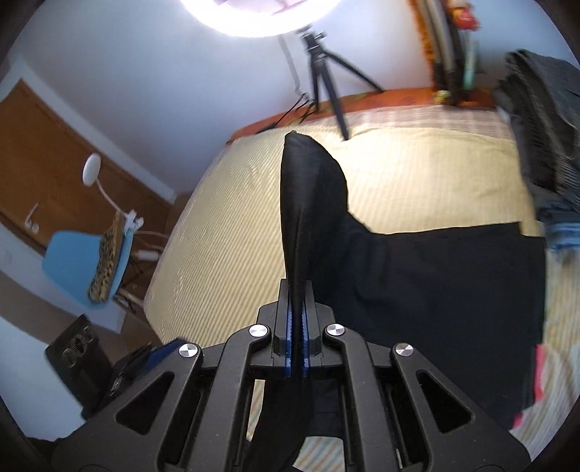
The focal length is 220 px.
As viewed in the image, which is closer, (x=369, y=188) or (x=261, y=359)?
(x=261, y=359)

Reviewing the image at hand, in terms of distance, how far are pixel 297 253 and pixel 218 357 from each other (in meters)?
0.06

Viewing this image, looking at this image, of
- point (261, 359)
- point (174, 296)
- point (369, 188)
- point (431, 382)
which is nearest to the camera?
point (431, 382)

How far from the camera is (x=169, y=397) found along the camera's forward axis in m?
0.04

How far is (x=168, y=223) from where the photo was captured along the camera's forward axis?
161.8 cm

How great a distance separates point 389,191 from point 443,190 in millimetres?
74

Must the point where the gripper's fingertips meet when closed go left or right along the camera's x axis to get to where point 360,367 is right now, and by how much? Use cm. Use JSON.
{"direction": "right", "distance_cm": 2.0}

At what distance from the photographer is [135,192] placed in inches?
55.57

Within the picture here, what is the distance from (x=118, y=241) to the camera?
68.1 cm

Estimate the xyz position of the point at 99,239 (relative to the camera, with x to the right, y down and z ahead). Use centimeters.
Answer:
(-99.0, 4.8, 85.8)

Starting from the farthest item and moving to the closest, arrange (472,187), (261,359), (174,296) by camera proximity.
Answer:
1. (174,296)
2. (472,187)
3. (261,359)

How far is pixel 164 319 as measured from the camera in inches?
16.06

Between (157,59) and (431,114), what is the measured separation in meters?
0.68

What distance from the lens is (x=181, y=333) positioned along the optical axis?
35.2 centimetres

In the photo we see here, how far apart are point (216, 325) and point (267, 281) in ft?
0.39

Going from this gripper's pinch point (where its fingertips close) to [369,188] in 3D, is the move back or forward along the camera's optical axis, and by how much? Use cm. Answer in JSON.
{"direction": "forward", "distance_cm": 15.8}

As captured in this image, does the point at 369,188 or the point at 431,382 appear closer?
the point at 431,382

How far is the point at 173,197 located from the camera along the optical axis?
166.8cm

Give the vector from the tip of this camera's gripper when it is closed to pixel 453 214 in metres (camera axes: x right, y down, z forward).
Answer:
(0.187, -0.055, 0.077)

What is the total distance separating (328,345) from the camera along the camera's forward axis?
7.4cm

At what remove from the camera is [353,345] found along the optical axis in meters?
0.07

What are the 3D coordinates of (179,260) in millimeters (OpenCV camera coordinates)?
(-254, 70, 471)

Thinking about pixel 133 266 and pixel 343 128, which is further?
pixel 133 266

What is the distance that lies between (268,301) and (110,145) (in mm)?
1765

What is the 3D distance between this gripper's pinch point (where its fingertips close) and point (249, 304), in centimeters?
20.4

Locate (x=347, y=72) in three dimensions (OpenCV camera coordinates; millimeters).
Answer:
(117, -315, 357)

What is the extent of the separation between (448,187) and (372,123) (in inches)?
7.49
